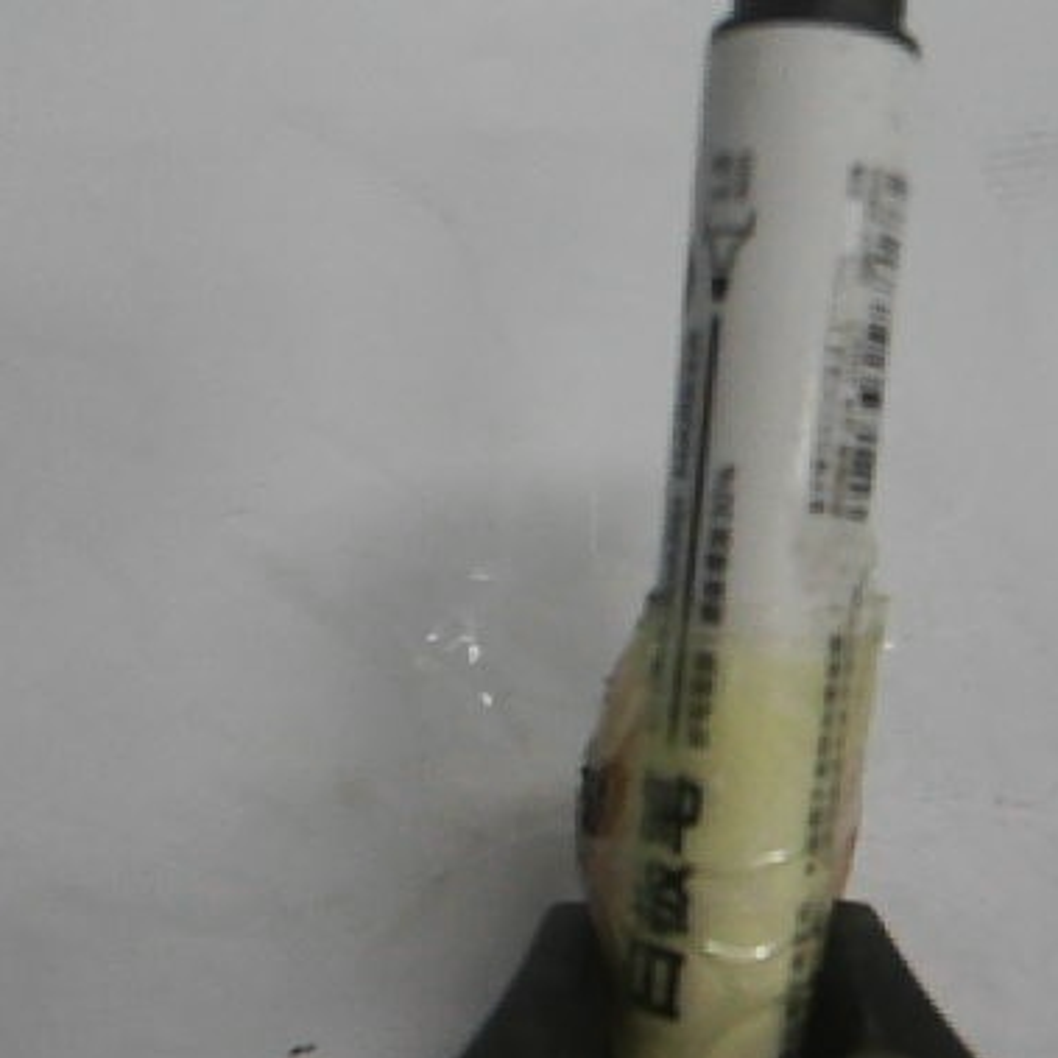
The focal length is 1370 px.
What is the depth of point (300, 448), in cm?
16.1
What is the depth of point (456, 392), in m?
0.164
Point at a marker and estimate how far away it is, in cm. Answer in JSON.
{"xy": [721, 780], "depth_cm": 9.8}
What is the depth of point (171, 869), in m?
0.160
